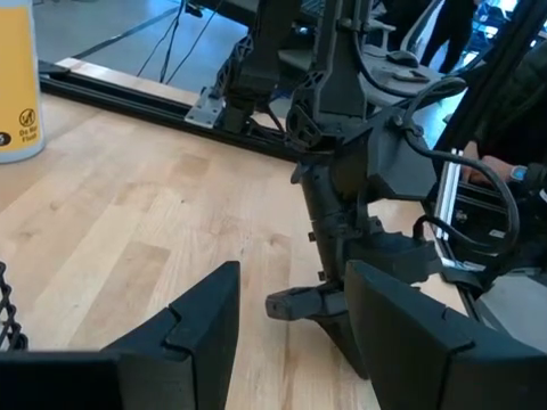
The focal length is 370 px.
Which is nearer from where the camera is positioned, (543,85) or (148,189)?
(148,189)

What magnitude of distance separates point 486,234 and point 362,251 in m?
0.508

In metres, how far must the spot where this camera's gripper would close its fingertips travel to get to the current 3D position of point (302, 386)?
0.262

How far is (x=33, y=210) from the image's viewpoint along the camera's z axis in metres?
0.401

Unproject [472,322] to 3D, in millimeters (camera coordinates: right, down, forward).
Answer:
(37, 22, 69)

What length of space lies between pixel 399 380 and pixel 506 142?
142.2cm

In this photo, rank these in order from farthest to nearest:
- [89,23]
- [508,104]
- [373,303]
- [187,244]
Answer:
[89,23] > [508,104] > [187,244] > [373,303]

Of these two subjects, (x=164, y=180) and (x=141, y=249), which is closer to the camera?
(x=141, y=249)

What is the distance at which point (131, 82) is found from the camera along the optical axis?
71.8cm

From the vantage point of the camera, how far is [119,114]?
626mm

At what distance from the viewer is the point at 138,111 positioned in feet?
2.057

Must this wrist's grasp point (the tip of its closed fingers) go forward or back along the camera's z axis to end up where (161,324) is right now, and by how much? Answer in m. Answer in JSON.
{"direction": "back", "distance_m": 0.043}

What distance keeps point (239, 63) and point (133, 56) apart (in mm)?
2938

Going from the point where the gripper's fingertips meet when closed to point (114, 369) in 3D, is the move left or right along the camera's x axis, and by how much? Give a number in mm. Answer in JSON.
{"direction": "left", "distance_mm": 20}

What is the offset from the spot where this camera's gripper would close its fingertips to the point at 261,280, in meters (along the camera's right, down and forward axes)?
(-0.019, 0.065, 0.306)

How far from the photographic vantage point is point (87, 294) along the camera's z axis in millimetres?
339

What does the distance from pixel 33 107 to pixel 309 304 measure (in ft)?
1.336

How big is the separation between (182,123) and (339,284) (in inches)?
16.65

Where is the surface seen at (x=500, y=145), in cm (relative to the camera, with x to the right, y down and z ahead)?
(76.6, -20.2, 127.5)

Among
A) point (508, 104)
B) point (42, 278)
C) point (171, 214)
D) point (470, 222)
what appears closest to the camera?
point (42, 278)

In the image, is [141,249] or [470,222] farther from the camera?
[470,222]

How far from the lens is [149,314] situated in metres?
0.341

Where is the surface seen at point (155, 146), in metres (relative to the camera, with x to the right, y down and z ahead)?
(-0.188, -0.093, 0.578)

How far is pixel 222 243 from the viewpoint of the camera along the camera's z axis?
0.446 meters

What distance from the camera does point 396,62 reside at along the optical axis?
121.2cm

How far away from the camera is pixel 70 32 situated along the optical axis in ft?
10.330

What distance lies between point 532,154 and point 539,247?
621 mm
